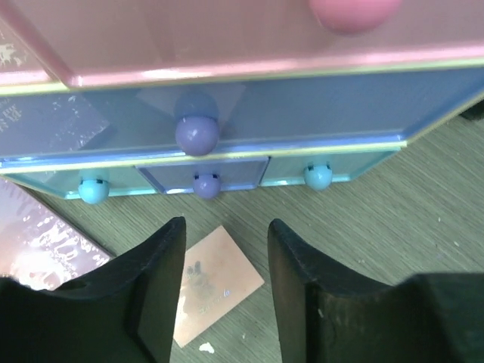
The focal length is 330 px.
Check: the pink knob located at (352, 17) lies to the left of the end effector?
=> no
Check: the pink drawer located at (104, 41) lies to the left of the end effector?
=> yes
